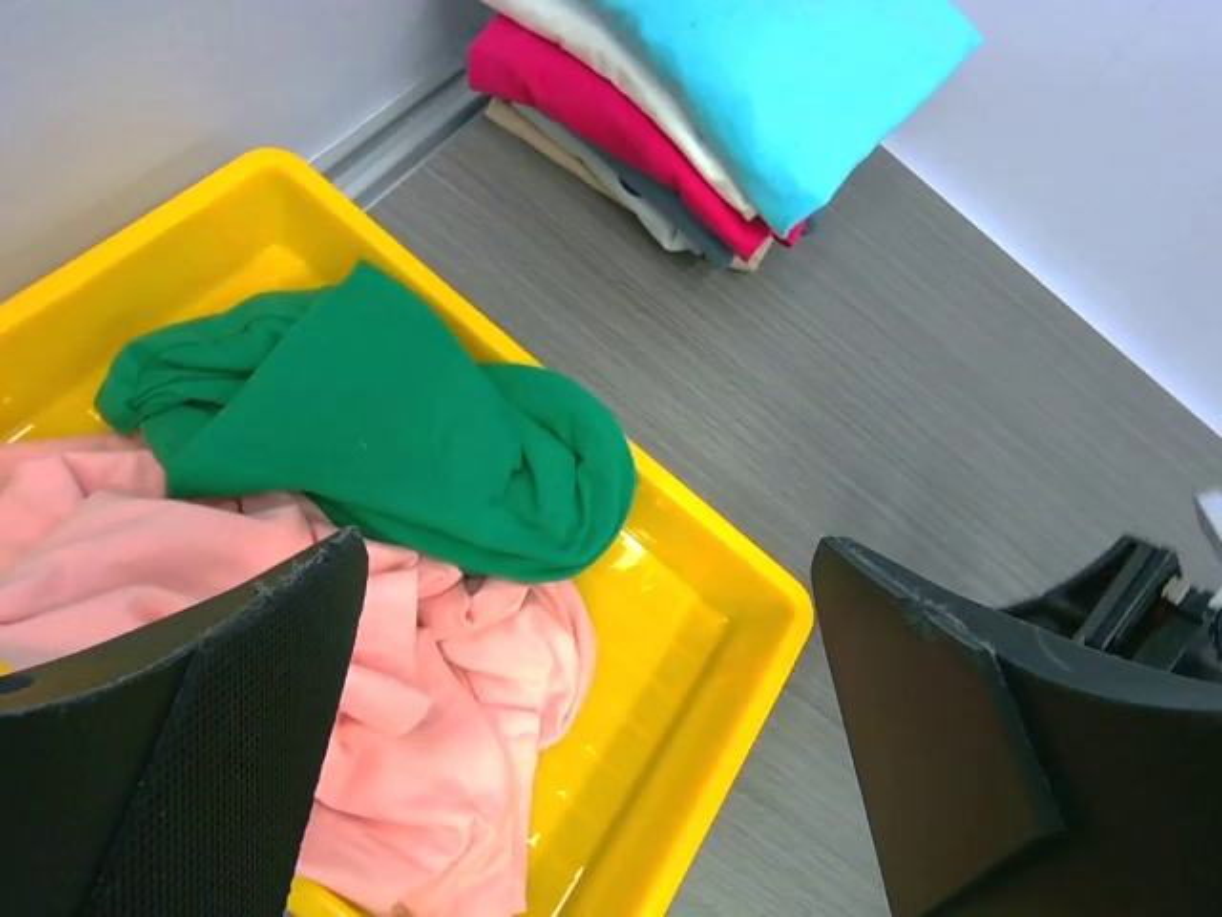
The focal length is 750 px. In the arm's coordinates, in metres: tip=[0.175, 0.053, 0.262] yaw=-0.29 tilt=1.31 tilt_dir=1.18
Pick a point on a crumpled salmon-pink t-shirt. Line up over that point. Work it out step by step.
Crumpled salmon-pink t-shirt: pixel (447, 736)
Spot straight below the gripper: (433, 681)
Gap right in the image ≈ 0.008 m
Gap up in the image ≈ -0.021 m
Image right, in the arm's axes = (cos(yaw), sin(yaw)) = (cos(-0.29), sin(-0.29)) = (0.958, -0.286)
Image up, in the arm's axes = (-sin(yaw), cos(yaw)) = (0.286, 0.958)
Move = gap right · image right + gap up · image up = 0.008 · (0.958, -0.286) + (-0.021) · (0.286, 0.958) = (0.002, -0.022) m
New position = tip + move = (0.175, 0.053) + (0.002, -0.022) = (0.177, 0.031) m
Distance to move = √(0.002² + (-0.022)²) = 0.022 m
Already lined up (within 0.02 m)? 0.022 ≥ 0.02, so no
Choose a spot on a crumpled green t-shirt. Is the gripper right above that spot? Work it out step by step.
Crumpled green t-shirt: pixel (401, 430)
Spot straight below the gripper: (433, 681)
Gap right in the image ≈ -0.026 m
Gap up in the image ≈ 0.106 m
Image right, in the arm's axes = (cos(yaw), sin(yaw)) = (cos(-0.29), sin(-0.29)) = (0.958, -0.286)
Image up, in the arm's axes = (-sin(yaw), cos(yaw)) = (0.286, 0.958)
Move = gap right · image right + gap up · image up = -0.026 · (0.958, -0.286) + 0.106 · (0.286, 0.958) = (0.005, 0.109) m
New position = tip + move = (0.175, 0.053) + (0.005, 0.109) = (0.180, 0.162) m
Distance to move = √(0.005² + 0.109²) = 0.109 m
Lined up (within 0.02 m)? 0.109 ≥ 0.02, so no
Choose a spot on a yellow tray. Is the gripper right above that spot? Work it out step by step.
Yellow tray: pixel (764, 602)
Spot straight below the gripper: (433, 681)
Gap right in the image ≈ 0.171 m
Gap up in the image ≈ 0.049 m
Image right, in the arm's axes = (cos(yaw), sin(yaw)) = (cos(-0.29), sin(-0.29)) = (0.958, -0.286)
Image up, in the arm's axes = (-sin(yaw), cos(yaw)) = (0.286, 0.958)
Move = gap right · image right + gap up · image up = 0.171 · (0.958, -0.286) + 0.049 · (0.286, 0.958) = (0.178, -0.002) m
New position = tip + move = (0.175, 0.053) + (0.178, -0.002) = (0.353, 0.051) m
Distance to move = √(0.178² + (-0.002)²) = 0.178 m
Lined up (within 0.02 m)? 0.178 ≥ 0.02, so no
